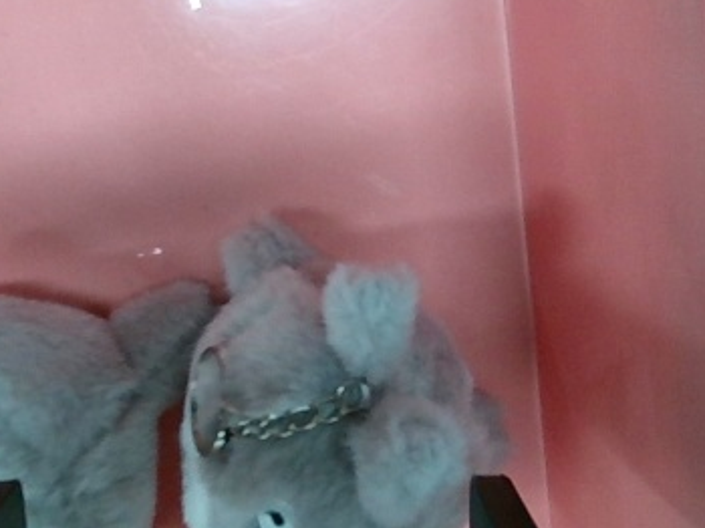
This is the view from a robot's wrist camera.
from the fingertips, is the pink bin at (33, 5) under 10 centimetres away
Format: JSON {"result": false}
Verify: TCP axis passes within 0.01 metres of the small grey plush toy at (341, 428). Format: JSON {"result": false}
